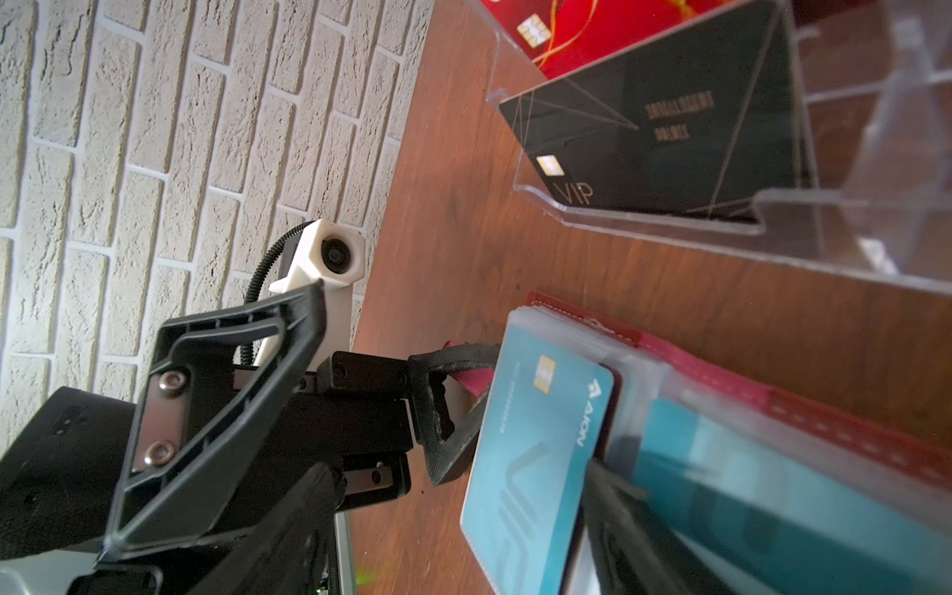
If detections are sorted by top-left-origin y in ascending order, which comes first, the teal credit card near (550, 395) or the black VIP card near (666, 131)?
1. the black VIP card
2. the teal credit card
1.
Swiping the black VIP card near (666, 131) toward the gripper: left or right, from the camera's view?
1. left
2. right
1.
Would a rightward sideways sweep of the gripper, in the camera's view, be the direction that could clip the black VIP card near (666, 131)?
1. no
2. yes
2.
